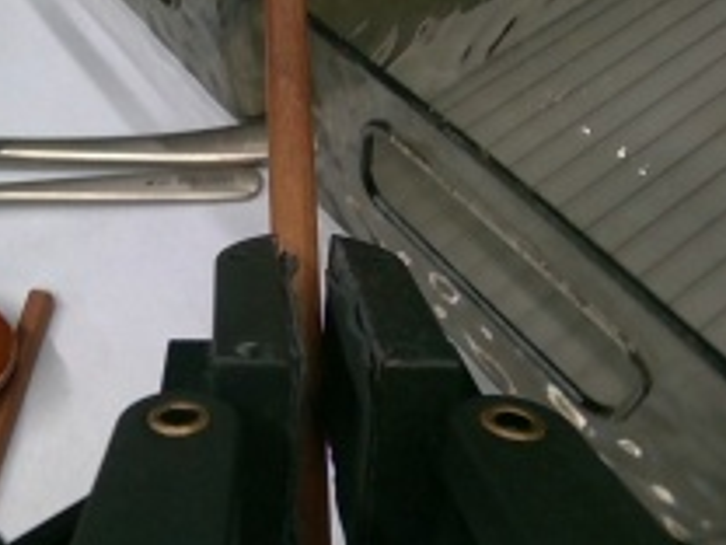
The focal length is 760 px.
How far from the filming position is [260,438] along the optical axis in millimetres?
75

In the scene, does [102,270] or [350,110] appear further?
[102,270]

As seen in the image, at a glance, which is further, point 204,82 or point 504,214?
point 204,82

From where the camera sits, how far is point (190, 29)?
24.3cm

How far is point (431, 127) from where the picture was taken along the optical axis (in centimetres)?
16.4

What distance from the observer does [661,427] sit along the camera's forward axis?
0.527 ft

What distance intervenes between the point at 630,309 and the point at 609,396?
0.031 m

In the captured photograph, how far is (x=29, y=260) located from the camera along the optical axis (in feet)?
0.756

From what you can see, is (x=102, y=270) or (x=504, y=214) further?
(x=102, y=270)

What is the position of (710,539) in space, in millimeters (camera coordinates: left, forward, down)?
(-71, 175, 56)

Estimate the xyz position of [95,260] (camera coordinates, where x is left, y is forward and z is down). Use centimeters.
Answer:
(8.5, 23.1, -0.4)

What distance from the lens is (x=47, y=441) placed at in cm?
20.1

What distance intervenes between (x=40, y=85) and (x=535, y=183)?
7.15 inches

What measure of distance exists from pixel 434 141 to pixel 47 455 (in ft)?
0.436

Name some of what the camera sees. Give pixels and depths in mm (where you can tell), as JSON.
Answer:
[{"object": "clear bin", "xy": [692, 120]}, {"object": "thin brown wooden chopstick", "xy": [291, 137], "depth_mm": 105}]

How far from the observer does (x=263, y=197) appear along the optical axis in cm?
24.5

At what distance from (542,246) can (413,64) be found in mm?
111

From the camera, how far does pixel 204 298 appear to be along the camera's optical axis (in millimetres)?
225
